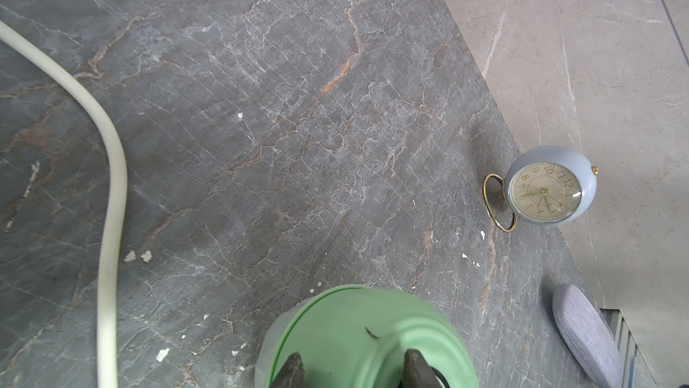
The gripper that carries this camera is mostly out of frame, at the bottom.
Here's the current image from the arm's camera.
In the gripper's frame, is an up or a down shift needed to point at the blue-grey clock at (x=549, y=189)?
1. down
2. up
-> 1
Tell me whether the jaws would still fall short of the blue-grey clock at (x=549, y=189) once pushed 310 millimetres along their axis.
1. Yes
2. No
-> 2
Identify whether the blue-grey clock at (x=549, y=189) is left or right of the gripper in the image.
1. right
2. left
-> 1
